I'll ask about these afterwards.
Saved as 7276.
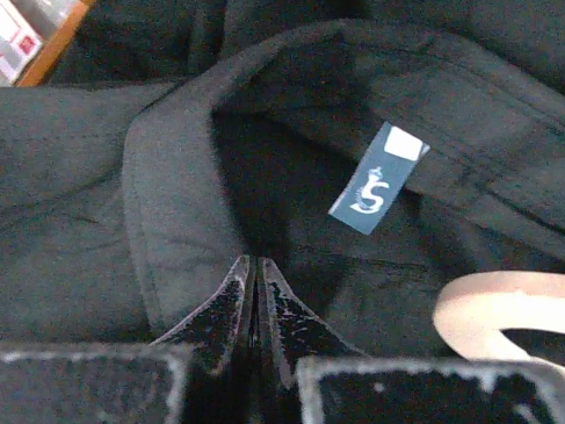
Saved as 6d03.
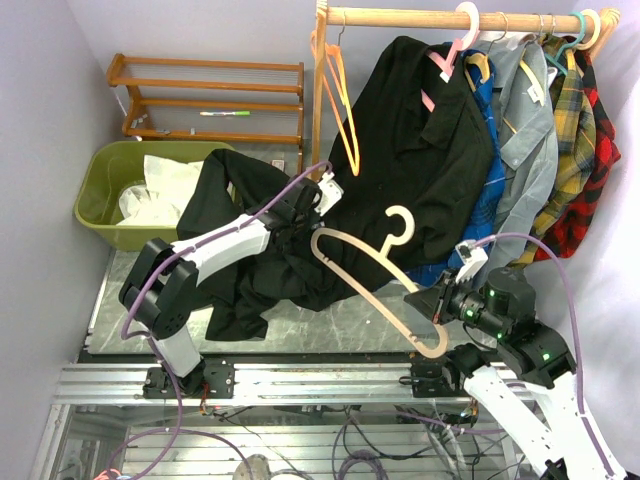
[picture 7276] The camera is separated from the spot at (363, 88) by 15.0 cm.
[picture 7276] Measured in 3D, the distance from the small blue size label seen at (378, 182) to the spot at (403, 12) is 5.7 cm.
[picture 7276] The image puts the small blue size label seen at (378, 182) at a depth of 15.6 cm.
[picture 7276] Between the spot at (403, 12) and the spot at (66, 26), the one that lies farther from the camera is the spot at (66, 26).
